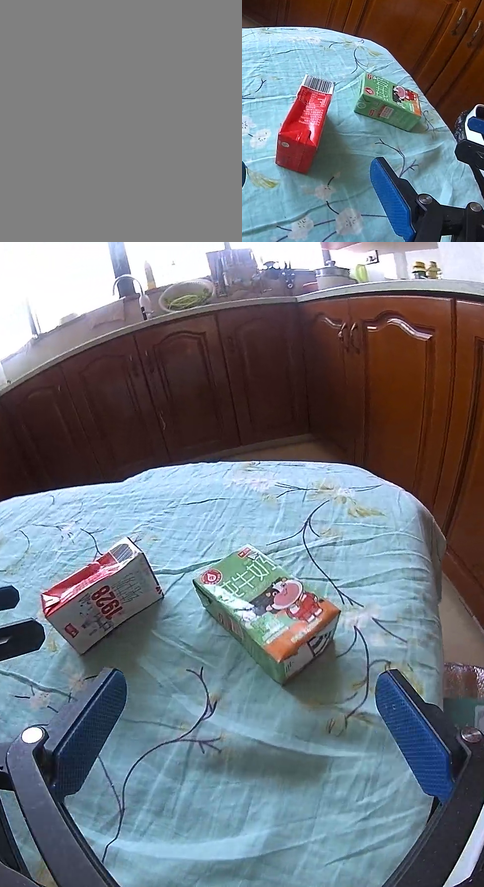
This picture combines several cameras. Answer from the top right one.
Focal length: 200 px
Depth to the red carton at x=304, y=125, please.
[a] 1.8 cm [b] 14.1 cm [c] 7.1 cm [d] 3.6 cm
[b]
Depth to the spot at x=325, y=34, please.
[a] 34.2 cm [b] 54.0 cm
[a]
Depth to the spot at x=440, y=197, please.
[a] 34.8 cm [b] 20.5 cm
[b]
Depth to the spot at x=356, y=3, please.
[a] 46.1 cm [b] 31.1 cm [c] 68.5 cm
[c]
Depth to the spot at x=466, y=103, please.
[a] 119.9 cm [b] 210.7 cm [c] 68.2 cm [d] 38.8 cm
[c]
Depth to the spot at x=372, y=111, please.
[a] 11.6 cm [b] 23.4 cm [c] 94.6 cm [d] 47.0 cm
[b]
